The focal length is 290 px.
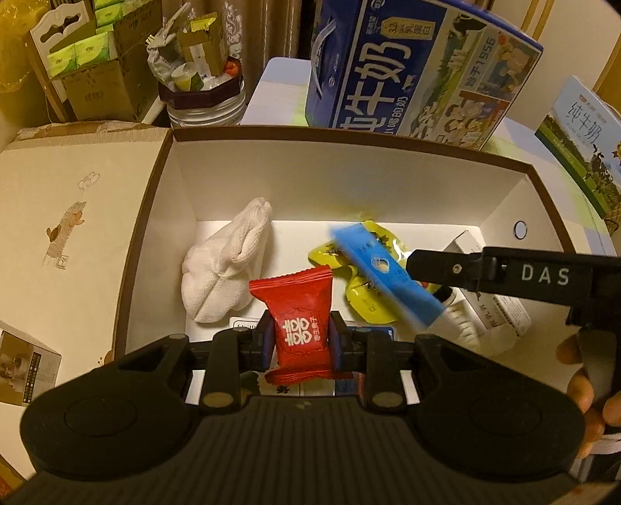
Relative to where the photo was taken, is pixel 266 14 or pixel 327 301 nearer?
pixel 327 301

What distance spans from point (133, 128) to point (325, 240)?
0.821 m

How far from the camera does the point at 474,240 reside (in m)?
0.262

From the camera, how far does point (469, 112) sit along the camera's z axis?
1.031 feet

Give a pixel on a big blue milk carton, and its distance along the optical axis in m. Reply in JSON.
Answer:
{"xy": [408, 65], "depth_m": 0.243}

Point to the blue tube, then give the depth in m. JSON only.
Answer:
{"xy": [384, 272], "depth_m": 0.225}

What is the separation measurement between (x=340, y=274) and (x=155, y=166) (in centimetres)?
18.1

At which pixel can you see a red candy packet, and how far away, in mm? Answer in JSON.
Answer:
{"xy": [296, 310], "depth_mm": 147}

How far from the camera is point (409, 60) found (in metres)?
0.238

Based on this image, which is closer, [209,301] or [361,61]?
[209,301]

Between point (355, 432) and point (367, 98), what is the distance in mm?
308

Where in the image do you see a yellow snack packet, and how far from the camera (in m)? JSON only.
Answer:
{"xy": [365, 306], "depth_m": 0.231}

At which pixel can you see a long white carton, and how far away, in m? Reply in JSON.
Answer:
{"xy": [500, 306], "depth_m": 0.230}

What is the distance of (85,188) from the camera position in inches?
24.58

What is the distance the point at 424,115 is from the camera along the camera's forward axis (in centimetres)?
31.2

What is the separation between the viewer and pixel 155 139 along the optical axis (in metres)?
0.731

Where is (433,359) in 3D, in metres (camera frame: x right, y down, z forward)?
(0.039, 0.034, 0.075)

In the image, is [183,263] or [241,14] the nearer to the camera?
[183,263]

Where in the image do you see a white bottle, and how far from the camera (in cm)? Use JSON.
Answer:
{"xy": [461, 322], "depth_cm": 21.0}

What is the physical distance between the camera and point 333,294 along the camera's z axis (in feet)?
0.855

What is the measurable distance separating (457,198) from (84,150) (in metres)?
0.999

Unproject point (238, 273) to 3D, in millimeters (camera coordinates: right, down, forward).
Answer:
(-47, 19, 203)

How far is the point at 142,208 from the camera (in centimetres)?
14.8
